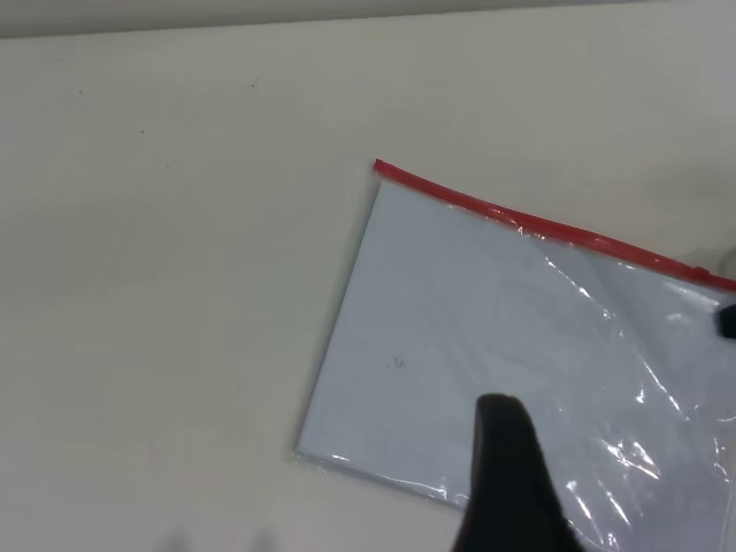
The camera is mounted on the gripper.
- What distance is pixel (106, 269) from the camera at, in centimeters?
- 45.7cm
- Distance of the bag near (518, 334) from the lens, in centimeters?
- 51.5cm
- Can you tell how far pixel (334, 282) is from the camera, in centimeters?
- 49.7cm
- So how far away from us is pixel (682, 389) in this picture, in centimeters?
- 52.1cm
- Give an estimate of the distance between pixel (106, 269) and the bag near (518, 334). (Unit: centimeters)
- 28.7cm
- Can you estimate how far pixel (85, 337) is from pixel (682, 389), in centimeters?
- 41.4cm
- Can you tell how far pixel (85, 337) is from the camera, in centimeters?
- 43.7cm
